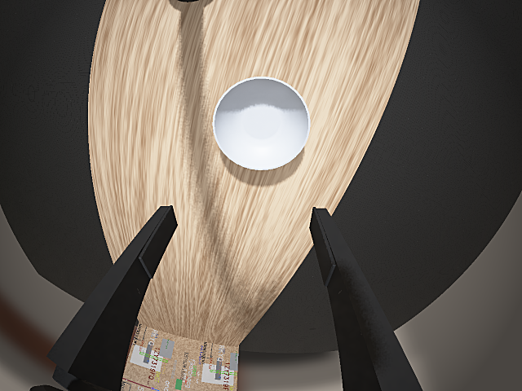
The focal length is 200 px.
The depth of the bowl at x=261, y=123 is 32.9 cm.
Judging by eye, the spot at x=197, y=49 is 26.1 cm from the camera.
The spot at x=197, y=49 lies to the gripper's left.
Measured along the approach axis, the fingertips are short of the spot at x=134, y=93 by 26.6 cm.
